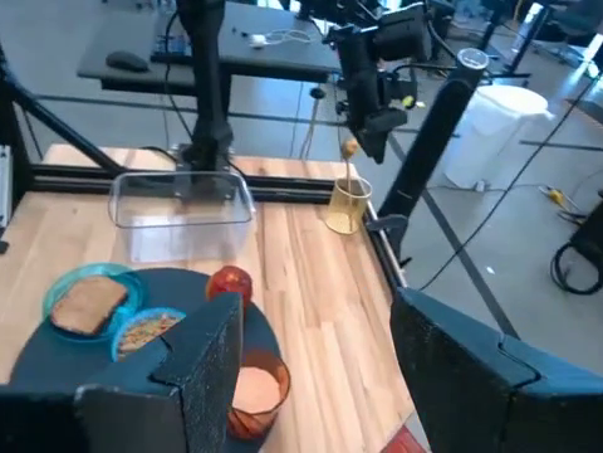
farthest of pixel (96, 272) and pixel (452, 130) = pixel (452, 130)
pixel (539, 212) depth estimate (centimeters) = 278
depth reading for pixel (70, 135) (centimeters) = 75
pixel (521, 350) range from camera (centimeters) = 7
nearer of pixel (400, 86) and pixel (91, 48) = pixel (400, 86)
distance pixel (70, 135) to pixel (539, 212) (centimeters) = 286
